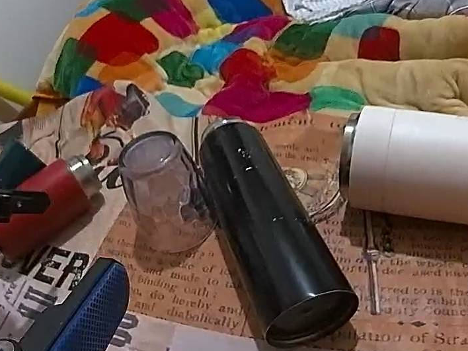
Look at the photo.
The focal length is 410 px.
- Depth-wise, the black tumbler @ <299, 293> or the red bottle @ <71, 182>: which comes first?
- the black tumbler
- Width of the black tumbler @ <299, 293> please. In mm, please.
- about 62 mm
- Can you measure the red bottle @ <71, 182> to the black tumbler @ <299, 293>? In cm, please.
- about 25.8 cm
